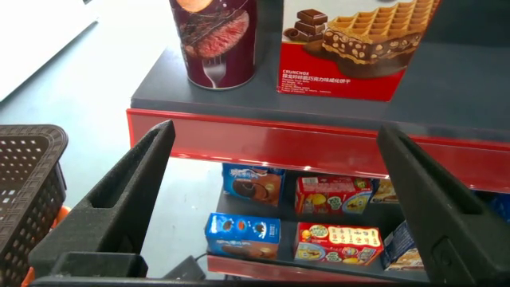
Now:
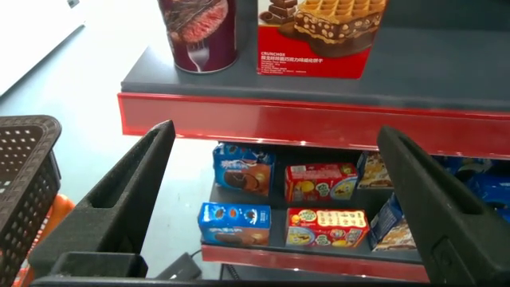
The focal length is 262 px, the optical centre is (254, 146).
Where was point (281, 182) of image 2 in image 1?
[292, 193]
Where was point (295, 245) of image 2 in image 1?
[304, 261]
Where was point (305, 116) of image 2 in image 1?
[328, 142]
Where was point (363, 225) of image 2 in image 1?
[377, 244]
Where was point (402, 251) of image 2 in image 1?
[417, 272]
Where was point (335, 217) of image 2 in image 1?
[348, 234]
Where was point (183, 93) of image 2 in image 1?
[196, 112]
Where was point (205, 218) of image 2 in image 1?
[213, 230]
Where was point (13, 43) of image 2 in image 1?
[28, 38]
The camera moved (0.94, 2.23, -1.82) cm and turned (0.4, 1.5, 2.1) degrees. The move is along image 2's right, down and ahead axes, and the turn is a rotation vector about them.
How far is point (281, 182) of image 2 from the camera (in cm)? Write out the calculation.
In image 1: (292, 193)
Lens distortion: small
Corrected for the turn = (292, 193) rotated by (-0.4, -1.5, -2.1) degrees = (287, 193)
Shift in y = 193 - 182 = 11 px
Pixels from centre = 193 - 146 = 47 px
Depth = (focal length * move down - pixels from centre * move ahead) / shift = (262 * 2.23 - 47 * (-1.82)) / 11 = (584.26 - (-85.54)) / 11 = 669.8 / 11 = 60.9 cm
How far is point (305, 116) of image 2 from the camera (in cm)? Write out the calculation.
In image 1: (328, 142)
Lens distortion: small
Corrected for the turn = (328, 142) rotated by (-0.4, -1.5, -2.1) degrees = (320, 141)
Shift in y = 141 - 116 = 25 px
Pixels from centre = 141 - 146 = -5 px
Depth = (focal length * move down - pixels from centre * move ahead) / shift = (262 * 2.23 - (-5) * (-1.82)) / 25 = (584.26 - 9.1) / 25 = 575.16 / 25 = 23.0 cm
